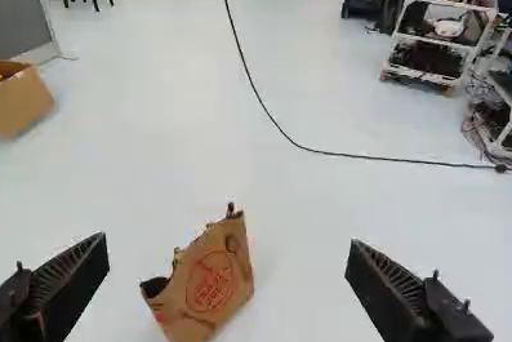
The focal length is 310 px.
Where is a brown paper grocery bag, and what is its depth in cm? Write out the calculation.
Position in the image: (208, 288)
Edges: (161, 325), (246, 240)
Apparent span = sqrt((246 - 161)^2 + (325 - 240)^2) = 120 px
True span ≈ 33.6 cm
Depth = focal length * true span / apparent span = 310 * 33.6 / 120 = 86.8 cm
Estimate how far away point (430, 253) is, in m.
1.21
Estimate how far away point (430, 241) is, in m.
1.26
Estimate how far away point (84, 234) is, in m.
1.26
